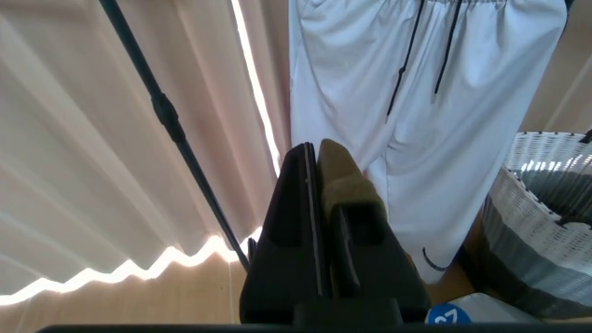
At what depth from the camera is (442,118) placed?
0.547 m

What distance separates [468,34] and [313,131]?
43.2 cm

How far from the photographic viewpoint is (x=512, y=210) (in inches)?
32.74

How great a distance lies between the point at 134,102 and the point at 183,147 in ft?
0.894

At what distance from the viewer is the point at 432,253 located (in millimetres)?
818

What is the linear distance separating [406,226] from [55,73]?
35.04 inches

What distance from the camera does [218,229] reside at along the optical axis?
1241mm

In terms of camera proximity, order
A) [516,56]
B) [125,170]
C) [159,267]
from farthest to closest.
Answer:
[159,267] > [125,170] > [516,56]

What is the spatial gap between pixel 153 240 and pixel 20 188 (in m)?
0.486

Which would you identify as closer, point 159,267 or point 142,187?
point 142,187

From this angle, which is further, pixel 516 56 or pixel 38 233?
pixel 38 233

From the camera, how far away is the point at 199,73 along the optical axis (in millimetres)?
752

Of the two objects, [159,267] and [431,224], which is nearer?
[431,224]

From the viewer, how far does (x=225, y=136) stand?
917 mm

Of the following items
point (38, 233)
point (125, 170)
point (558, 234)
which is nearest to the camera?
point (558, 234)

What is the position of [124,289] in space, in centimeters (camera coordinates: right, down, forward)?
(-68.6, 49.2, 122.7)

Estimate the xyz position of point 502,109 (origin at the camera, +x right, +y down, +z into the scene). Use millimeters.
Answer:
(319, -88, 485)

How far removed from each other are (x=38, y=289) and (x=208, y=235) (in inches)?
28.59

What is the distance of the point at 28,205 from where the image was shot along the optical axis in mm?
903

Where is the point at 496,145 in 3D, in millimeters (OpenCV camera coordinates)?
(340, -37, 531)

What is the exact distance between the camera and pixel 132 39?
1.490ft

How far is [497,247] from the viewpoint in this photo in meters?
0.943

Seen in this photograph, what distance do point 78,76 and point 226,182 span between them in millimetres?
500
